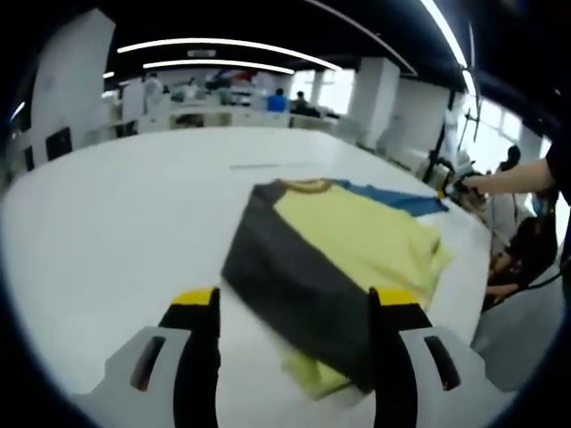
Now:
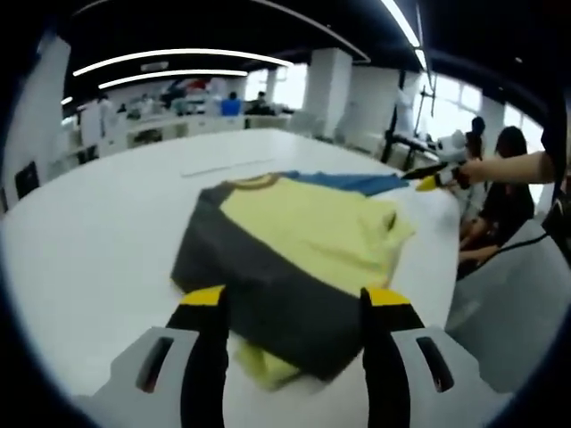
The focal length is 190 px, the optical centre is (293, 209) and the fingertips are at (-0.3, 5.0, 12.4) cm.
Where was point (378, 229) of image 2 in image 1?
[425, 253]
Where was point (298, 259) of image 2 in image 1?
[352, 272]
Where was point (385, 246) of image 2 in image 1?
[430, 271]
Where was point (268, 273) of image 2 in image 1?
[325, 283]
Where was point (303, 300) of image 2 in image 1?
[357, 313]
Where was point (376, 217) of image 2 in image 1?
[422, 239]
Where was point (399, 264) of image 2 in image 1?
[437, 289]
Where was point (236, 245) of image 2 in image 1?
[291, 249]
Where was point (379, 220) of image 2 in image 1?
[426, 244]
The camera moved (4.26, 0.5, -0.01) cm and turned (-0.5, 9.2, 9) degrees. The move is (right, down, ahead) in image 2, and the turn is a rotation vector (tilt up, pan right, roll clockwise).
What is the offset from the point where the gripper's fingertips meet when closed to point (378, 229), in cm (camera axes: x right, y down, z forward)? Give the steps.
Same point in image 1: (425, 253)
Lens distortion: too large to triangulate
Estimated depth ≈ 25.9 cm
Right of the camera ≈ 12.6 cm
Down from the camera ≈ 3.0 cm
Offset = (right, down, depth) - fingertips = (12.6, 3.0, 25.9) - (-0.3, 5.0, 12.4) = (12.9, -2.0, 13.5) cm
If I closed now, would that point be between the fingertips? no
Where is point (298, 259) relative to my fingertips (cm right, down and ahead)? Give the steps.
Same point in image 1: (352, 272)
Lens distortion: too large to triangulate
Estimated depth ≈ 22.7 cm
Right of the camera ≈ 0.6 cm
Down from the camera ≈ 6.2 cm
Offset = (right, down, depth) - fingertips = (0.6, 6.2, 22.7) - (-0.3, 5.0, 12.4) = (0.9, 1.2, 10.3) cm
If I closed now, would that point be between the fingertips? no
